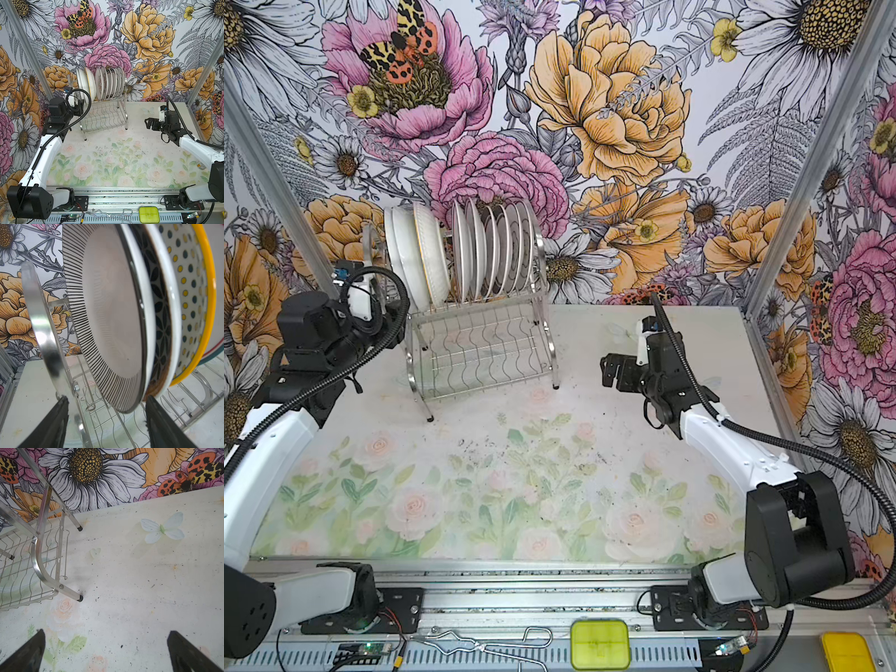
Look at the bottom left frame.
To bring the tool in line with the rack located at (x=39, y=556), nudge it left.
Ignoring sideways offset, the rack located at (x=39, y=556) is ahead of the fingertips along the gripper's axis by 14.0 centimetres.
